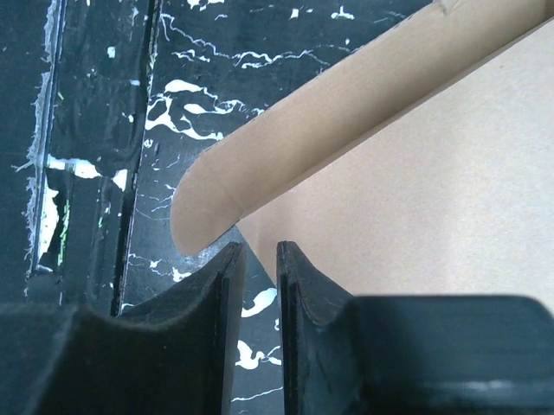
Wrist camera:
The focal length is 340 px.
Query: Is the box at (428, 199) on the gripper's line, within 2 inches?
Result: No.
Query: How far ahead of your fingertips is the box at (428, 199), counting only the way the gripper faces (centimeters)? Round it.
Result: 4 centimeters.
